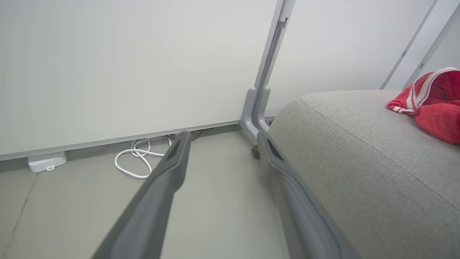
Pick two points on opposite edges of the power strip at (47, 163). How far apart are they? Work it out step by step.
Physical size ≈ 5.6 cm
Edge pixels: (46, 153), (49, 171)
Apparent size = √((49 − 46)² + (171 − 153)²) = 18 px
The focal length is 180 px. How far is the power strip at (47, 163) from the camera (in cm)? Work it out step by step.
Depth = focal length × physical size ÷ apparent size = 180 × 5.6 ÷ 18 = 56.0 cm
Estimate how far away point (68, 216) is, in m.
0.426
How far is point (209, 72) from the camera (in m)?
0.599
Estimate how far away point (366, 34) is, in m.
0.845
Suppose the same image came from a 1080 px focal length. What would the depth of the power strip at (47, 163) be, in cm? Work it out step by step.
Depth = focal length × physical size ÷ apparent size = 1080 × 5.6 ÷ 18 = 336.0 cm
